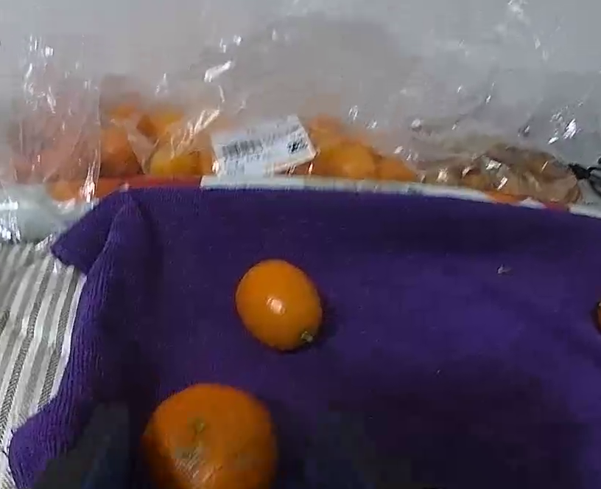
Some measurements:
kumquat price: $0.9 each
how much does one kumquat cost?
$0.9
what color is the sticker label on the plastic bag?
white
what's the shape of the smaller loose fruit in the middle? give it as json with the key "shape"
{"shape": "oval"}
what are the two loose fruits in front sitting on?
a purple cloth
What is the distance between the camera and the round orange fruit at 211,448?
About 0.11 metres
